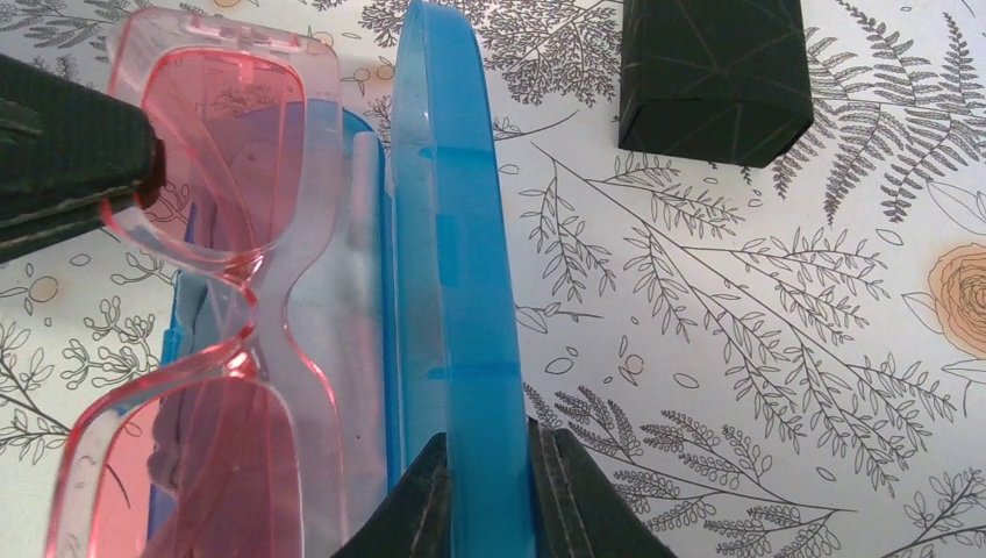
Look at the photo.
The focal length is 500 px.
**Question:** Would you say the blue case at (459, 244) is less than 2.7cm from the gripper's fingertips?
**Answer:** No.

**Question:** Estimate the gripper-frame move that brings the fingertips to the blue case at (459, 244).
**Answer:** Left: 0.8cm, up: 4.1cm and forward: 0.8cm.

